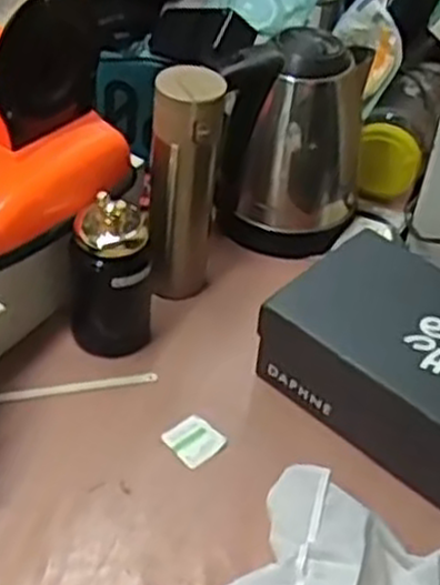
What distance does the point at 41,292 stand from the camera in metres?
0.822

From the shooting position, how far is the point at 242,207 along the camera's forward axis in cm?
92.9

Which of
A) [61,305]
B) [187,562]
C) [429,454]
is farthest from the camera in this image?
[61,305]

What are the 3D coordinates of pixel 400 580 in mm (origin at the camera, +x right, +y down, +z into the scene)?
(135, 216, 654)

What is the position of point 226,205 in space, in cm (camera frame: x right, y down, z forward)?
(0.6, -9.4, 93.1)

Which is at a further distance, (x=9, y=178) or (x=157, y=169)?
(x=157, y=169)

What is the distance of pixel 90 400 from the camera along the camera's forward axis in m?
0.790

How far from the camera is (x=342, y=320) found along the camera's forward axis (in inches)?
29.41

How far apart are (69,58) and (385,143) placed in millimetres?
407

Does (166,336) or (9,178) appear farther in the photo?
(166,336)

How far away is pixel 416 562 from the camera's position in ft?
2.188

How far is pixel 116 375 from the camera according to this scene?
81.4cm

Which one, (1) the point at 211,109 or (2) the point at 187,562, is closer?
(2) the point at 187,562

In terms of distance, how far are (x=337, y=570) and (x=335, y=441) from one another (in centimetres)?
19.7

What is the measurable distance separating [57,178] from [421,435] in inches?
15.15

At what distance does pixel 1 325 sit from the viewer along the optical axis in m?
0.803

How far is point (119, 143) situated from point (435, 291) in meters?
0.319

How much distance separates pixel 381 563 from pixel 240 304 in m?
0.311

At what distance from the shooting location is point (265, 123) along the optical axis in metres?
0.881

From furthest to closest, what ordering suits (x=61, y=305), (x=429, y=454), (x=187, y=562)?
(x=61, y=305), (x=429, y=454), (x=187, y=562)

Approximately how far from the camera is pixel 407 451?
0.754 m

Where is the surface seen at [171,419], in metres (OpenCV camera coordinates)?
(-0.044, 0.115, 0.780)

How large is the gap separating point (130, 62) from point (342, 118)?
24.3 centimetres
